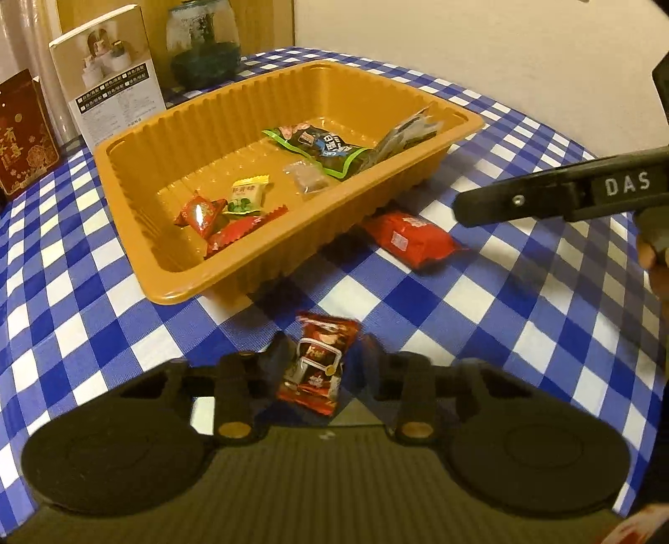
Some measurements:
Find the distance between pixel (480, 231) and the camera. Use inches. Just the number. 8.8
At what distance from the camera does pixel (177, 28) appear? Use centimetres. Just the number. 34.3
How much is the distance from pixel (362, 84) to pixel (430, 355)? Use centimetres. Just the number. 26.8
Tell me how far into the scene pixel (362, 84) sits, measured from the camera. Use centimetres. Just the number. 28.4
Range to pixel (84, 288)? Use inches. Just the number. 7.4
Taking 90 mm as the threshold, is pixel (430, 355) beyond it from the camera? Yes
